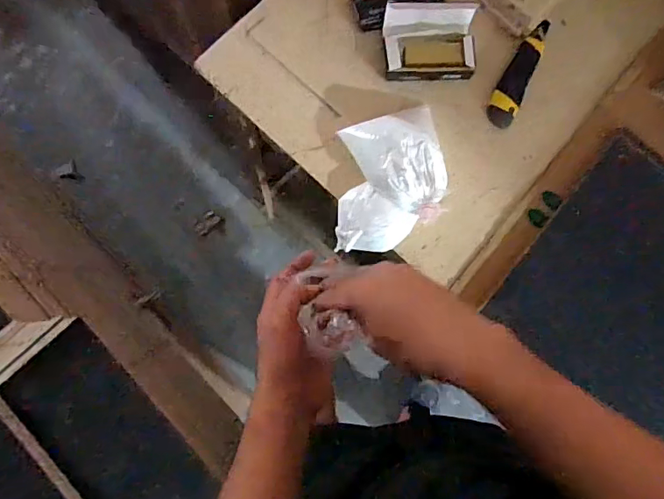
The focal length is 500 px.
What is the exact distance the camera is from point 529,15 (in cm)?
64.8

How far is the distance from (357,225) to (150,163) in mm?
1015

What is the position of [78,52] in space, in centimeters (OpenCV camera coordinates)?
(-76.8, -60.0, 150.9)

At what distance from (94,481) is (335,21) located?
2.282ft

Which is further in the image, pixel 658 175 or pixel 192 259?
pixel 192 259

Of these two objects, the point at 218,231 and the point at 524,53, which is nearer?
the point at 524,53

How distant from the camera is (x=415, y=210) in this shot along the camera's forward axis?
0.610 metres

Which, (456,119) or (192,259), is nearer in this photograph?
(456,119)

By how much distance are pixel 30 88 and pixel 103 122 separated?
0.874 feet

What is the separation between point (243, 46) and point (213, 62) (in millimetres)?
46

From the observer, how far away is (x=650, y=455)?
0.355 m

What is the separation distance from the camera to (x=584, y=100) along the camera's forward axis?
674 millimetres

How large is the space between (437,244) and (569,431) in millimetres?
305

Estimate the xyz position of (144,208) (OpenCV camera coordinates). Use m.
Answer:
(-0.534, -0.120, 1.438)

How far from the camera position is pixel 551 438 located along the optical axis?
38.5 cm

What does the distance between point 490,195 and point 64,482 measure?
2.157ft

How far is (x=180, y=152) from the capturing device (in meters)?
1.451

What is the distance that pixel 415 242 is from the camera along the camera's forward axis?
0.651 m

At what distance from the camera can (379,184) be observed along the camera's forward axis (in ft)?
2.020

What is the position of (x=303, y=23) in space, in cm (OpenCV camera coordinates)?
(-3.9, -31.7, 68.0)

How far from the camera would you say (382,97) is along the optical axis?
0.667 meters
